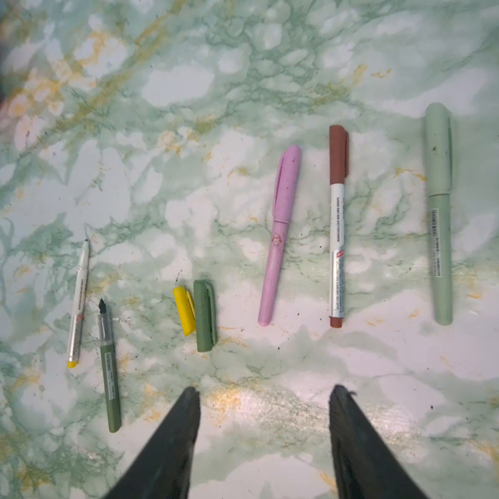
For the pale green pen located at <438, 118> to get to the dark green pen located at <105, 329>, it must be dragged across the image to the left.
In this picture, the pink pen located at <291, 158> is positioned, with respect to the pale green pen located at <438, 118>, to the left.
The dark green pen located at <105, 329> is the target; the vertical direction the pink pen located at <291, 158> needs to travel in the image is down.
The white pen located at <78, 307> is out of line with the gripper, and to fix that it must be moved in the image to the right.
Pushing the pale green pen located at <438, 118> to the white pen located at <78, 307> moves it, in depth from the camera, farther
